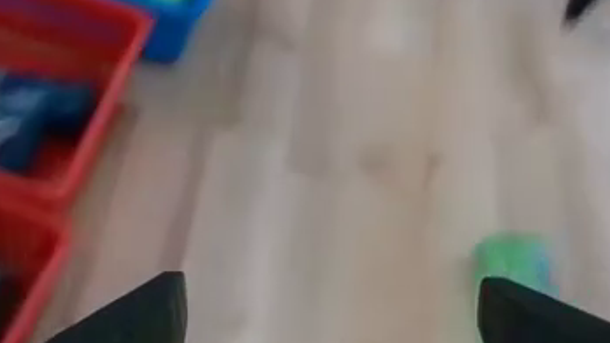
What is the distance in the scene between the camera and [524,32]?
0.50 m

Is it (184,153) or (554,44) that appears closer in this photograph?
(184,153)

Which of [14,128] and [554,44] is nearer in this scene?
[14,128]

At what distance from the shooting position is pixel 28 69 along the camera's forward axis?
1.114ft

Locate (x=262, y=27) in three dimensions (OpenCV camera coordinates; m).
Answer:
(-0.033, -0.108, 0.432)

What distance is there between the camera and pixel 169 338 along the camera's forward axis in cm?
9.2

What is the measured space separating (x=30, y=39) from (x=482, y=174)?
1.006ft

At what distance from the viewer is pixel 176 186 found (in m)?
0.34

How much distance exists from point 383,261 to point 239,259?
3.52 inches

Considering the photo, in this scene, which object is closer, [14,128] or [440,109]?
[14,128]

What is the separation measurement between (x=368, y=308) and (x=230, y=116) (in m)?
0.15

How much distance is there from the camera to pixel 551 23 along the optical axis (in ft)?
1.71

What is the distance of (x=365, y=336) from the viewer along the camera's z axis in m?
0.32

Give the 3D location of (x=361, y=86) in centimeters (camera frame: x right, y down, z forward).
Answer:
(4.2, -6.2, 42.5)

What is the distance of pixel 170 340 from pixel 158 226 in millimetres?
241

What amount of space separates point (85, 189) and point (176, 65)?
114 millimetres

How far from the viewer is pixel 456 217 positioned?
15.05 inches

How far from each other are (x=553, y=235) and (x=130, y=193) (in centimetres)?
28.3

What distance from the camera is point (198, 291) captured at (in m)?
0.31

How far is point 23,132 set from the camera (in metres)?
0.30

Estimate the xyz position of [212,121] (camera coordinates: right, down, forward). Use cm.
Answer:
(-6.1, -3.3, 37.5)
